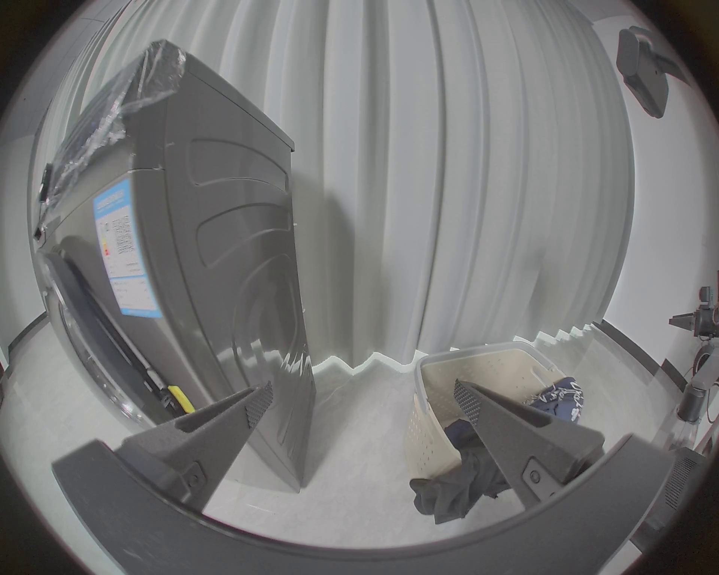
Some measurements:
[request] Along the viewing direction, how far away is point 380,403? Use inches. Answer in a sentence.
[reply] Along the camera's viewing axis, point 380,403 is 26.4 in out.
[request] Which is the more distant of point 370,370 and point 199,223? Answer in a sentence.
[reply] Between point 199,223 and point 370,370, the one that lies farther from the camera is point 370,370.
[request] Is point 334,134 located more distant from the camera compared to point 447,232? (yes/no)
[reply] no
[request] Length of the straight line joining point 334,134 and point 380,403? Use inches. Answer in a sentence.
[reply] Between point 334,134 and point 380,403, the distance is 37.4 in.
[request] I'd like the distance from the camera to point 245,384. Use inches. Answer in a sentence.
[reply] Point 245,384 appears at a camera distance of 8.8 in.
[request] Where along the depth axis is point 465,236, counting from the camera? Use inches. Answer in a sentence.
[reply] Measured from the camera, point 465,236 is 24.7 in away.
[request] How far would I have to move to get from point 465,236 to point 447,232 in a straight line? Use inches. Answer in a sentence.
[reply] From point 465,236 to point 447,232 it is 2.6 in.
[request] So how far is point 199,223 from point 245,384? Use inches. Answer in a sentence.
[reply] Point 245,384 lies at a distance from point 199,223 of about 8.1 in.
